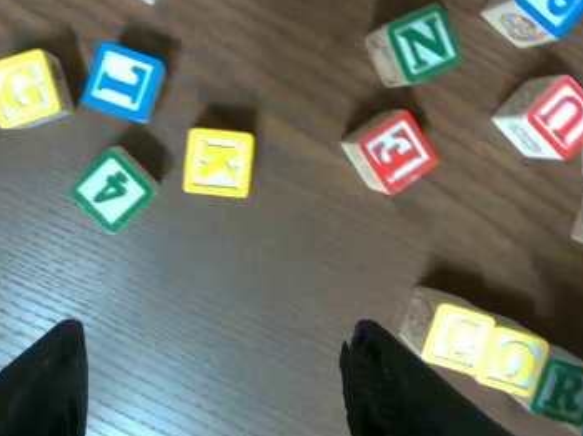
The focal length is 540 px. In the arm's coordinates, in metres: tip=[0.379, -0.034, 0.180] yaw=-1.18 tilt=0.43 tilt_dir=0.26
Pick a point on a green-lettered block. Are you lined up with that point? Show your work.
Green-lettered block: pixel (114, 192)
Where the gripper would land: (188, 215)
Gap right in the image: about -0.034 m
Gap up in the image: about 0.014 m
Image right, in the arm's axes = (cos(yaw), sin(yaw)) = (cos(-1.18), sin(-1.18)) = (0.381, -0.925)
Image up, in the arm's axes = (-sin(yaw), cos(yaw)) = (0.925, 0.381)
Move = gap right * image right + gap up * image up = -0.034 * (0.381, -0.925) + 0.014 * (0.925, 0.381) = (0.000, 0.037) m
New position = tip + move = (0.379, -0.034) + (0.000, 0.037) = (0.379, 0.003) m
Length of the move = sqrt(0.000^2 + 0.037^2) = 0.037 m
Lined up (within 0.02 m)? 0.037 >= 0.02, so no
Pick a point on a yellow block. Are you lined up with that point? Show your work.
Yellow block: pixel (217, 175)
Where the gripper would land: (188, 215)
Gap right in the image: about 0.013 m
Gap up in the image: about 0.023 m
Image right, in the arm's axes = (cos(yaw), sin(yaw)) = (cos(-1.18), sin(-1.18)) = (0.381, -0.925)
Image up, in the arm's axes = (-sin(yaw), cos(yaw)) = (0.925, 0.381)
Move = gap right * image right + gap up * image up = 0.013 * (0.381, -0.925) + 0.023 * (0.925, 0.381) = (0.026, -0.003) m
New position = tip + move = (0.379, -0.034) + (0.026, -0.003) = (0.405, -0.037) m
Length of the move = sqrt(0.026^2 + (-0.003)^2) = 0.026 m
Lined up (within 0.02 m)? 0.026 >= 0.02, so no
